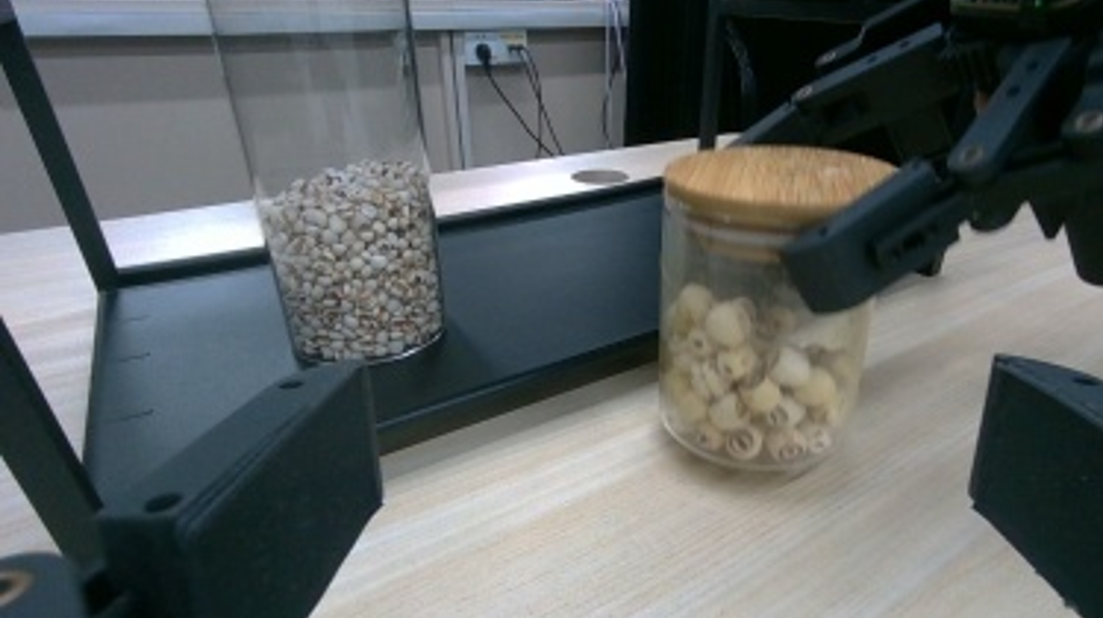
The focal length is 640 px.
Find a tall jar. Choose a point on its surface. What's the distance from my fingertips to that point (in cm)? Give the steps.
Where the fingertips would meet: pixel (678, 375), depth ≈ 11.4 cm
Tall jar: pixel (760, 360), depth ≈ 19.5 cm
Ahead = object depth − fingertip depth = 19.5 − 11.4 = 8.1 cm
Right of the fingertips ≈ 3.2 cm
Down from the fingertips ≈ 0.1 cm
Distance = √(ahead² + right² + down²) = √(8.1² + 3.2² + 0.1²) = 8.7 cm
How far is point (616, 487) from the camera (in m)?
0.219
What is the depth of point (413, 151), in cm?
24.9
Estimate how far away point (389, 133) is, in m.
0.237
